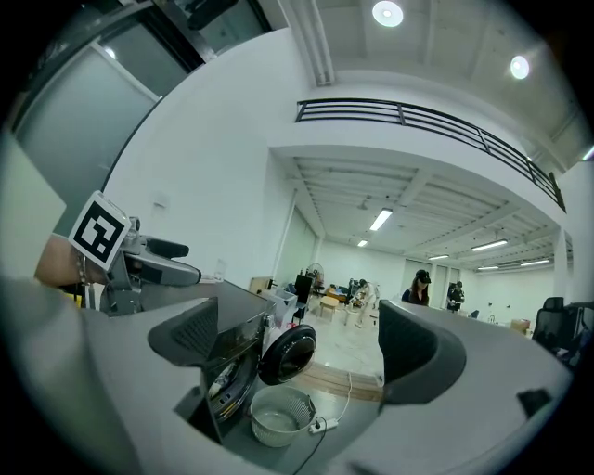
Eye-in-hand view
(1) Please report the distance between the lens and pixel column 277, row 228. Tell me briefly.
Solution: Roughly 2.39 m.
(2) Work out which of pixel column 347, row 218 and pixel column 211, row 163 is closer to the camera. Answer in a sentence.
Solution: I'd say pixel column 211, row 163.
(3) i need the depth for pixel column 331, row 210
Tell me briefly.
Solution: 3.68 m.
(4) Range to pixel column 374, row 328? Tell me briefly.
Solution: 3.13 m, roughly.
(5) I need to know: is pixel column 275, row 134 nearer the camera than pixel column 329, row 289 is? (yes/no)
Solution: yes
